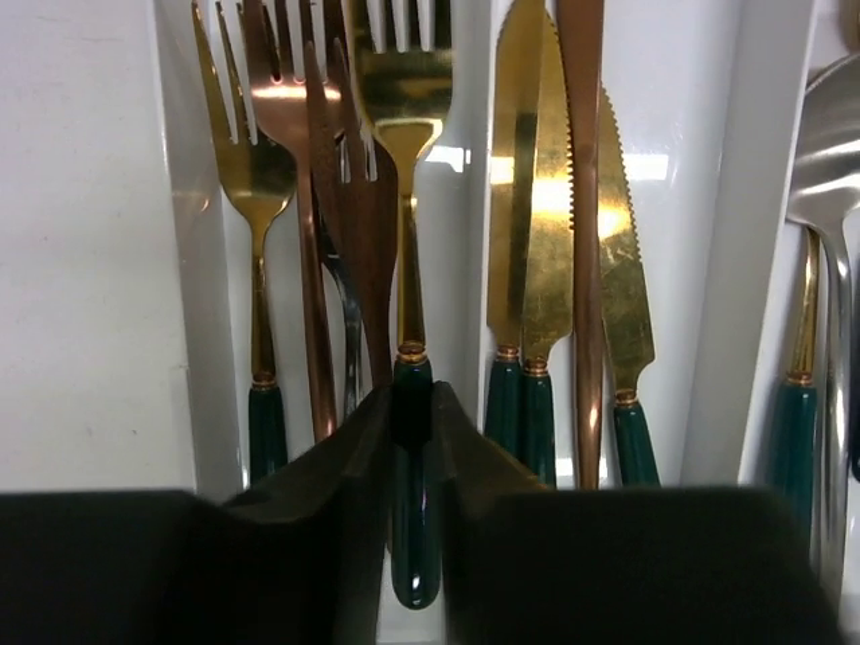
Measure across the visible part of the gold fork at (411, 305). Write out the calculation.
Real size ≈ 14.7 cm
Opposite edges: (402, 52), (423, 607)
Size in pixels = √((423 - 402)² + (607 - 52)²) = 555 px
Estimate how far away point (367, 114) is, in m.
0.13
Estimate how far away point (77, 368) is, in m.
0.18
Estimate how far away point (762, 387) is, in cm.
18.4
